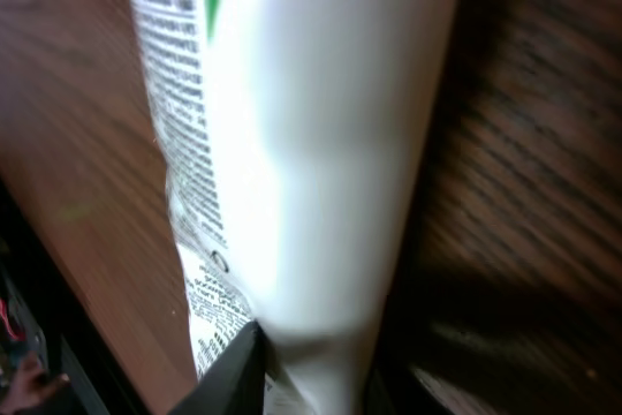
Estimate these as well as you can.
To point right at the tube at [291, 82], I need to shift 0.003 metres left and 0.063 metres up.
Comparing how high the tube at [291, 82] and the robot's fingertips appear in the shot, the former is higher.
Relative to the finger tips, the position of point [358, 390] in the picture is lower.
